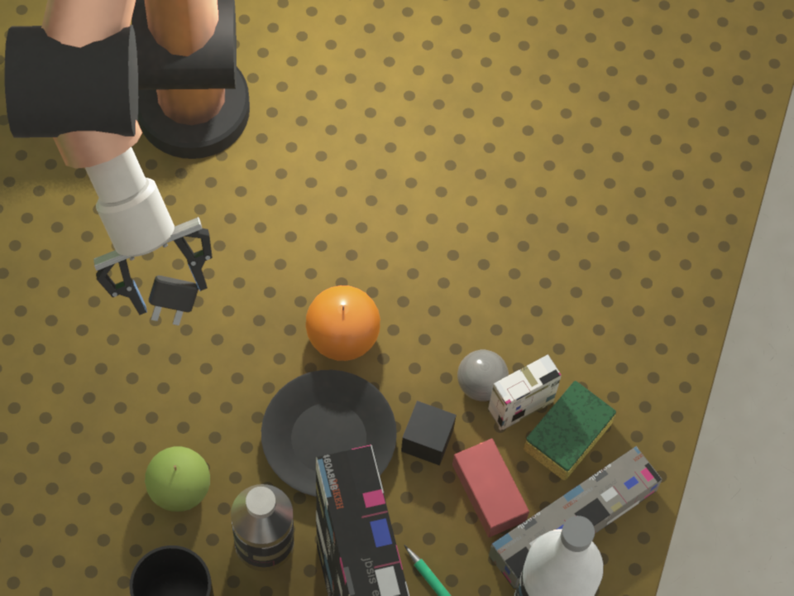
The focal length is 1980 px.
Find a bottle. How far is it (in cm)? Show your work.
Pixel: (562, 562)
Opposite edges: (527, 555), (600, 555)
Size in the image = 600 − 527 = 73 px
Real size ≈ 7.2 cm
Distance from the camera = focal length × real size ÷ size in the image = 1980 × 7.2 ÷ 73 = 195.3 cm
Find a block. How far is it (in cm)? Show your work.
Pixel: (490, 487)
Opposite edges: (471, 448), (510, 527)
Size in the image = √((510 − 471)² + (527 − 448)²) = 88 px
Real size ≈ 9.6 cm
Distance from the camera = focal length × real size ÷ size in the image = 1980 × 9.6 ÷ 88 = 216.0 cm
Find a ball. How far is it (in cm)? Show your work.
Pixel: (480, 373)
Opposite edges: (465, 393), (495, 353)
Size in the image = √((495 − 465)² + (393 − 353)²) = 50 px
Real size ≈ 5.5 cm
Distance from the camera = focal length × real size ÷ size in the image = 1980 × 5.5 ÷ 50 = 217.8 cm
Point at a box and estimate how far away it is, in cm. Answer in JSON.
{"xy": [523, 392], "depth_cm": 212.8}
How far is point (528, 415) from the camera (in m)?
2.204
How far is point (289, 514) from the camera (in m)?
2.042
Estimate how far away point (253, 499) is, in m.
2.006
